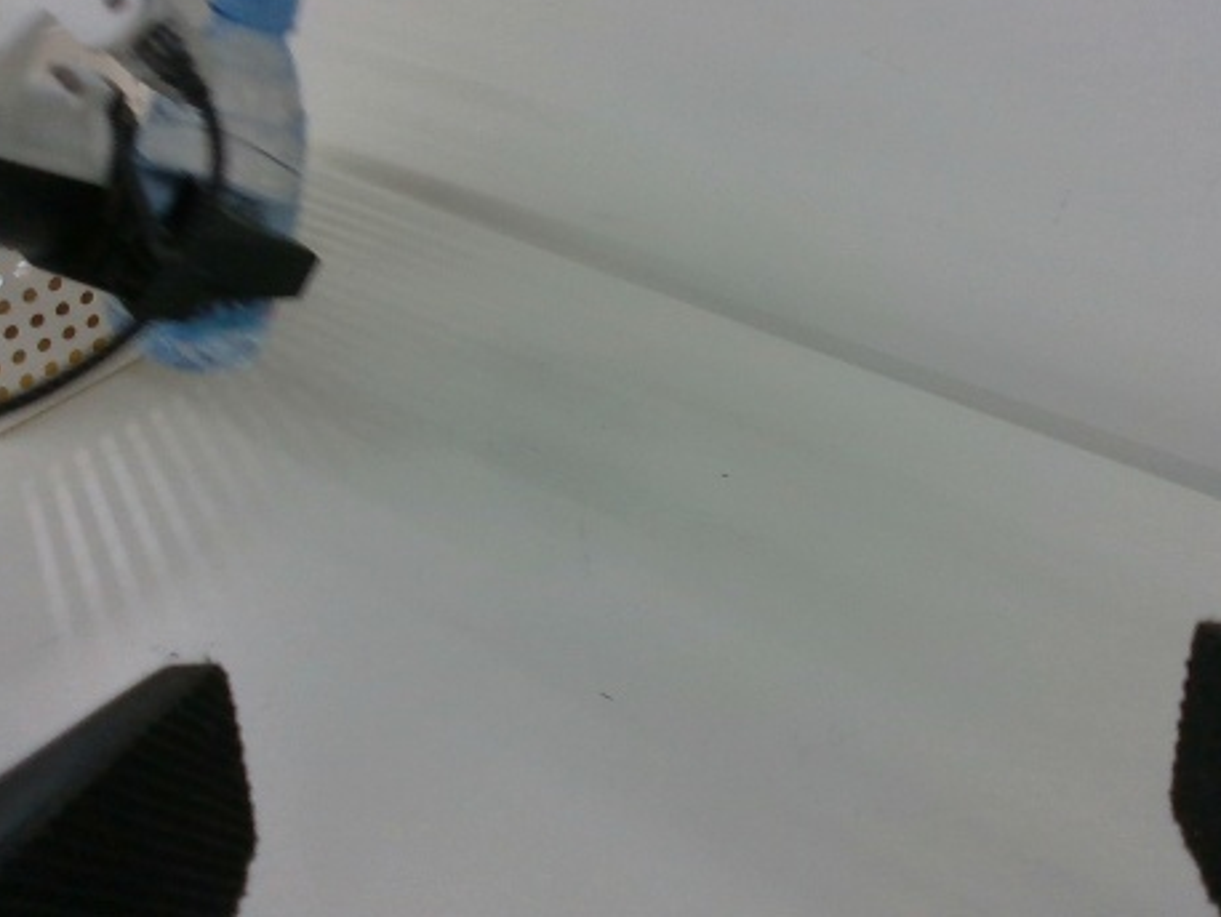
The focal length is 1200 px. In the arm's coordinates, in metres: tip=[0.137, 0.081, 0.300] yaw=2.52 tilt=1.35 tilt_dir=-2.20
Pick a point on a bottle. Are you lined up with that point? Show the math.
Bottle: pixel (254, 91)
Going straight down, the gripper lands: below the picture
Offset right in the picture ≈ -0.159 m
Offset up in the picture ≈ 0.360 m
Picture right, in the arm's axes = (cos(yaw), sin(yaw)) = (cos(2.52), sin(2.52)) = (-0.813, 0.582)
Picture up, in the arm's axes = (-sin(yaw), cos(yaw)) = (-0.582, -0.813)
Move = offset right × picture right + offset up × picture up = -0.159 × (-0.813, 0.582) + 0.360 × (-0.582, -0.813) = (-0.080, -0.385) m
Goal = tip + move = (0.137, 0.081) + (-0.080, -0.385) = (0.057, -0.304) m
Distance to move = √((-0.080)² + (-0.385)²) = 0.393 m
Lined up (within 0.02 m)? 0.393 ≥ 0.02, so no
